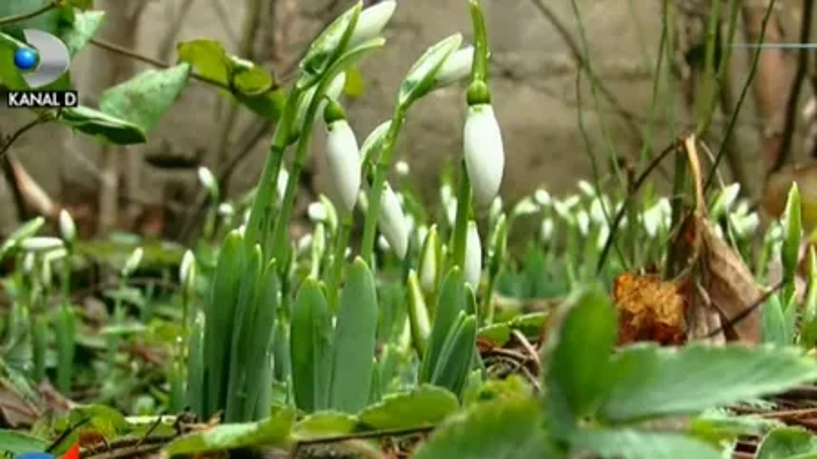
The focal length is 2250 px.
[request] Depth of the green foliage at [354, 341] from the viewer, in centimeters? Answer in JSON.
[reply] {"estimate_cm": 51.4}
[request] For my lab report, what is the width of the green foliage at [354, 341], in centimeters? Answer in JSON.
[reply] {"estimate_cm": 0.9}
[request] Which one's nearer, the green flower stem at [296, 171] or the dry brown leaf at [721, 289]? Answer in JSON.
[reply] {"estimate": "green flower stem"}
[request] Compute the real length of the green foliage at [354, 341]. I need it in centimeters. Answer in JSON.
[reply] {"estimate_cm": 3.5}
